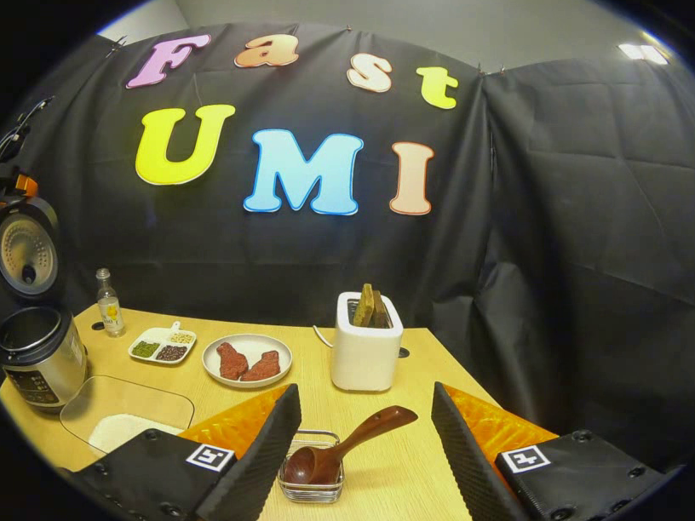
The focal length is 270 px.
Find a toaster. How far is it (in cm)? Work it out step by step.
Location: (365, 346)
Edge pixels: (334, 339), (399, 345)
Size in pixels = sqrt((399 - 334)^2 + (345 - 339)^2) = 65 px
Physical size: about 11.8 cm
Depth = focal length * physical size / size in pixels = 270 * 11.8 / 65 = 49.0 cm
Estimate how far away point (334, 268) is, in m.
0.91
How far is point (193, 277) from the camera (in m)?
0.75
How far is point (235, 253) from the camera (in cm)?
78.2
